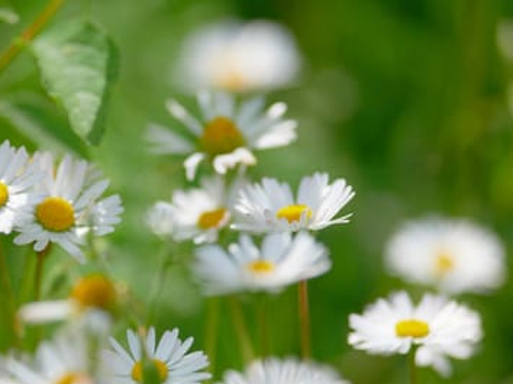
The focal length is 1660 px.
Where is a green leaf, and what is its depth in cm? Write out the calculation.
Pixel: (78, 73)
Edge pixels: (67, 22), (94, 142)
Apparent span = sqrt((94 - 67)**2 + (142 - 22)**2) = 123 px
Actual span ~ 2.7 cm
Depth = focal length * actual span / apparent span = 1660 * 2.7 / 123 = 36.4 cm
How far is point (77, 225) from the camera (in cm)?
33.1
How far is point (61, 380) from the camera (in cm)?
27.2
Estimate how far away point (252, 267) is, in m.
0.305
